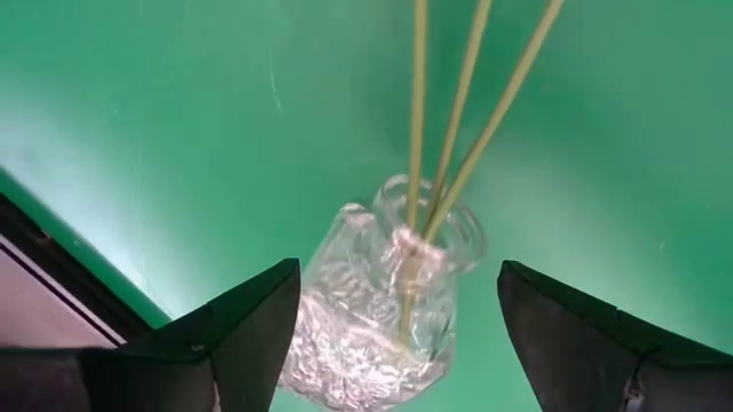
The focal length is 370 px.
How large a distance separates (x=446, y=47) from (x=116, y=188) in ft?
0.639

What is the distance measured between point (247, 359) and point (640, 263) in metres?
0.175

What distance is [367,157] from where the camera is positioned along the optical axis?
0.564 feet

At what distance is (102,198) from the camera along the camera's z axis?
8.55 inches

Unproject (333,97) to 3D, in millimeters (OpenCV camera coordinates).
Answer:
(-16, -49, 163)

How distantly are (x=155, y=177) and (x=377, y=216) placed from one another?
12.5cm

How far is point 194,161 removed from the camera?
19.2 cm

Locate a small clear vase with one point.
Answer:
(384, 303)

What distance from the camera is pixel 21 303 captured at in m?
0.254

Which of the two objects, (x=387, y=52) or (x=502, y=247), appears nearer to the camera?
(x=387, y=52)

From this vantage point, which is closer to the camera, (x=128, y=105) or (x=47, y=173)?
(x=128, y=105)

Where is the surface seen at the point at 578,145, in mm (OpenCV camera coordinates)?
(85, -26, 150)

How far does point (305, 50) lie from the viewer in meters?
0.157

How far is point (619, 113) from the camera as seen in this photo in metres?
0.141

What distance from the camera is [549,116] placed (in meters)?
0.147

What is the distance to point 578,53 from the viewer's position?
13.5 cm

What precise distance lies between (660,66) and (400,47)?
0.311 ft

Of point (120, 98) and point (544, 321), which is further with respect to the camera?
point (120, 98)
